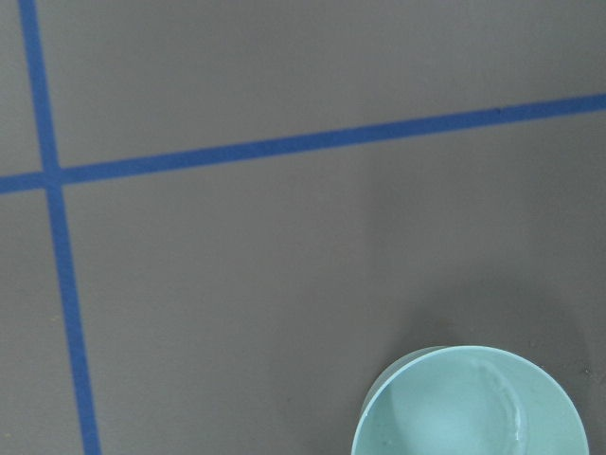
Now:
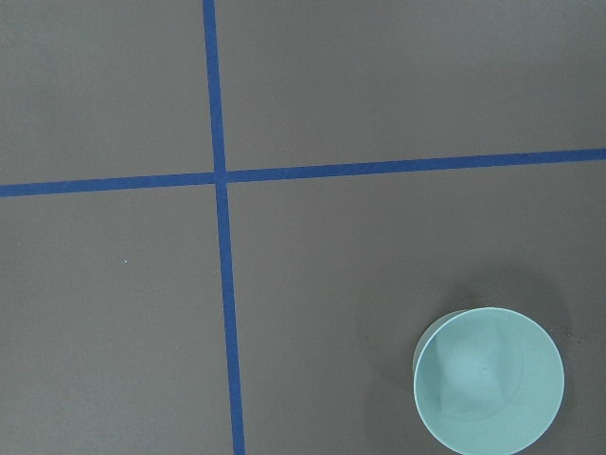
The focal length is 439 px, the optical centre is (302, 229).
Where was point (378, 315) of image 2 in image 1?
[301, 364]
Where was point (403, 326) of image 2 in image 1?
[341, 378]
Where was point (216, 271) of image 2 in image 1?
[55, 317]
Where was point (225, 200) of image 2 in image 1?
[62, 211]
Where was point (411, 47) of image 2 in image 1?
out of view
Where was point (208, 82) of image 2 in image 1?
[27, 43]
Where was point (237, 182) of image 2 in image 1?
[77, 183]
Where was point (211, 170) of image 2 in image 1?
[38, 168]
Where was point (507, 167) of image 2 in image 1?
[473, 131]
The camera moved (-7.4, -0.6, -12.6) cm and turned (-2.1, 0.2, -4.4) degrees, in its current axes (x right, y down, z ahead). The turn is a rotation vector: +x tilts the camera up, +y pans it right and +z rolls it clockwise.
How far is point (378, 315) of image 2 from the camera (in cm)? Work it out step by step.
In image 1: (301, 364)
Lens distortion: small
With the camera's turn undone = (301, 364) rotated by (2.1, -0.2, 4.4) degrees = (290, 346)
Parallax in x = 290 - 378 = -88 px
Pixels from centre = 290 - 302 = -12 px
Depth = (focal length * move right - pixels from centre * move ahead) / parallax = (439 * (-7.4) - (-12) * (-12.6)) / (-88) = (-3248.6 - 151.2) / (-88) = -3399.8 / (-88) = 38.6 cm
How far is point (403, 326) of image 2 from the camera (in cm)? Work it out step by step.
In image 1: (341, 378)
Lens distortion: small
With the camera's turn undone = (341, 378) rotated by (2.1, -0.2, 4.4) degrees = (328, 363)
Parallax in x = 328 - 403 = -75 px
Pixels from centre = 328 - 302 = 26 px
Depth = (focal length * move right - pixels from centre * move ahead) / parallax = (439 * (-7.4) - 26 * (-12.6)) / (-75) = (-3248.6 - (-327.6)) / (-75) = -2921 / (-75) = 38.9 cm
